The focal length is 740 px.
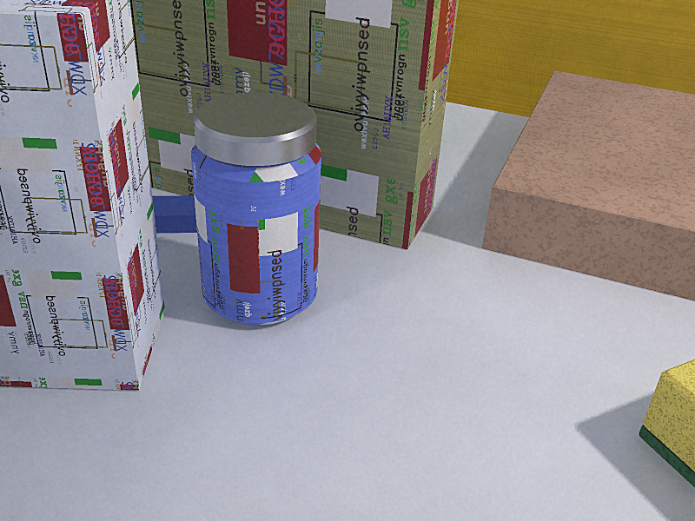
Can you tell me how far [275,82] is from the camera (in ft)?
1.41

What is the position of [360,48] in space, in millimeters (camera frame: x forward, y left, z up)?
(399, -7, 114)

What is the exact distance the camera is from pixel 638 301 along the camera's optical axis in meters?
0.42

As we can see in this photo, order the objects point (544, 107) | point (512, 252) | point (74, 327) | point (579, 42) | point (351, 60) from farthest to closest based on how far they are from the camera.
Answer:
point (579, 42), point (544, 107), point (512, 252), point (351, 60), point (74, 327)

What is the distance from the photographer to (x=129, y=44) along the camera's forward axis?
0.31 m

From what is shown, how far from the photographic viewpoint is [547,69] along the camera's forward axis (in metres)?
0.90

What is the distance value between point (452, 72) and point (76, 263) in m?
0.73

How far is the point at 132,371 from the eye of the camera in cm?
33.7

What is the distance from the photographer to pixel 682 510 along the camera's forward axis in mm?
303

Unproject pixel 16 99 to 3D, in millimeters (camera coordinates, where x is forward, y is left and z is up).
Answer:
(265, 118, 57)

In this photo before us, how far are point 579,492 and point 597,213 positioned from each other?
17.2 cm

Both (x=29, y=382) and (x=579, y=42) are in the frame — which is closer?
(x=29, y=382)

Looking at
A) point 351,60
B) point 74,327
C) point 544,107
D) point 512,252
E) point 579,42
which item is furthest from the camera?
point 579,42

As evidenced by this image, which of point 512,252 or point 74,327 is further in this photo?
point 512,252

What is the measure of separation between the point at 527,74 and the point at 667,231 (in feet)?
1.80

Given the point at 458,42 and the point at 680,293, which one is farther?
the point at 458,42

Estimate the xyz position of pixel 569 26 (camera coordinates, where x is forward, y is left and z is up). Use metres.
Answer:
(0.866, -0.259, 0.273)

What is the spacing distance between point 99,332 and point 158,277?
5.8cm

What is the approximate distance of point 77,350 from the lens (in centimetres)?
33.0

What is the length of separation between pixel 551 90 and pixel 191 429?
1.276 feet

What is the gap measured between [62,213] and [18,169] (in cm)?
2.3

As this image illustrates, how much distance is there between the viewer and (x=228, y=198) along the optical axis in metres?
0.34

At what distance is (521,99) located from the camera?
3.054ft
